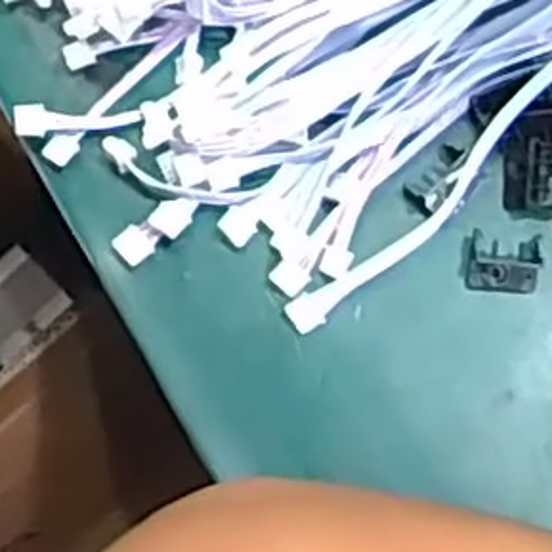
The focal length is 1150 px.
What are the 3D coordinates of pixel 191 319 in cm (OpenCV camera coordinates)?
(-2.9, 1.5, 40.3)

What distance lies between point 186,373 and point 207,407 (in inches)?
0.54

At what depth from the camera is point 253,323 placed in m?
0.401

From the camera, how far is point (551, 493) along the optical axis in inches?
15.28

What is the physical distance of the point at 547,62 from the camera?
392mm

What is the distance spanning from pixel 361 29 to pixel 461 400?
0.438 feet

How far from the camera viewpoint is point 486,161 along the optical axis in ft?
1.329

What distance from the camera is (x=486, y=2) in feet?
1.311

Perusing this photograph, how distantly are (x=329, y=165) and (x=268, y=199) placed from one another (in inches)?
0.97

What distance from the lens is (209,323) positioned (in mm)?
402

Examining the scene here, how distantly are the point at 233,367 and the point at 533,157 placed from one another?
0.128 metres

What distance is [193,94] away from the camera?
16.19 inches

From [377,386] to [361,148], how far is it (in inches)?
3.25

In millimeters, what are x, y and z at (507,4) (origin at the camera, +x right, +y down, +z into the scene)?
(82, -97, 402)

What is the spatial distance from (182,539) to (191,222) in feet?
0.423

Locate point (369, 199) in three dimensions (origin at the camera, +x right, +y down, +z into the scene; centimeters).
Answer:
(3.3, -2.7, 40.2)

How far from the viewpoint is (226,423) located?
0.398 metres

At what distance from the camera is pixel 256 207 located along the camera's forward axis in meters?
0.405
